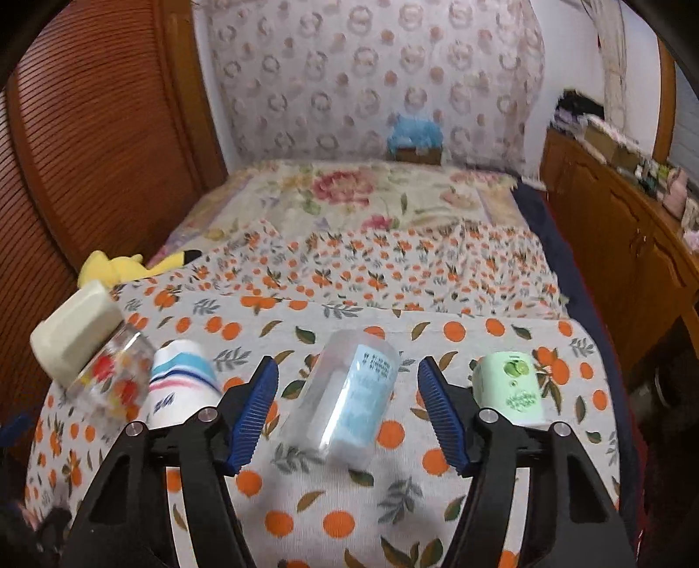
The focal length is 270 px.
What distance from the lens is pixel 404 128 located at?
1.549 metres

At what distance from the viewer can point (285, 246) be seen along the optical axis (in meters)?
0.739

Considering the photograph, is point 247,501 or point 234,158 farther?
point 234,158

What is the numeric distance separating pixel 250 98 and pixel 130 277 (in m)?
1.773

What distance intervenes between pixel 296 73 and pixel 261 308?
1.915 metres

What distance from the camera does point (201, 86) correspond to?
1293 millimetres

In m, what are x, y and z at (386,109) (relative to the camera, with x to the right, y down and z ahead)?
(0.264, -1.266, 1.516)

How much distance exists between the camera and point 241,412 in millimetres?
76

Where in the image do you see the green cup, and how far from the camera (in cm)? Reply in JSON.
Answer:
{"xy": [511, 389], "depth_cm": 13.7}

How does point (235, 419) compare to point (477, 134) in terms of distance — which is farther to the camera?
point (477, 134)

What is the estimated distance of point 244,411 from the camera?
0.076m

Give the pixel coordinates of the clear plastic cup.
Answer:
(350,402)

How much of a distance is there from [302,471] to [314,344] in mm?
109

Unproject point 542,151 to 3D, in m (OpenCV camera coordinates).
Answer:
(1.455, -1.066, 1.399)

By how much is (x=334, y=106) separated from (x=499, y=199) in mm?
1325

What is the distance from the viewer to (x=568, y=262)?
0.649 m

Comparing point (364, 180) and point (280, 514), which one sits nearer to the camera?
point (280, 514)

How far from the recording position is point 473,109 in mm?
1343

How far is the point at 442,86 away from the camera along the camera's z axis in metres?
1.299
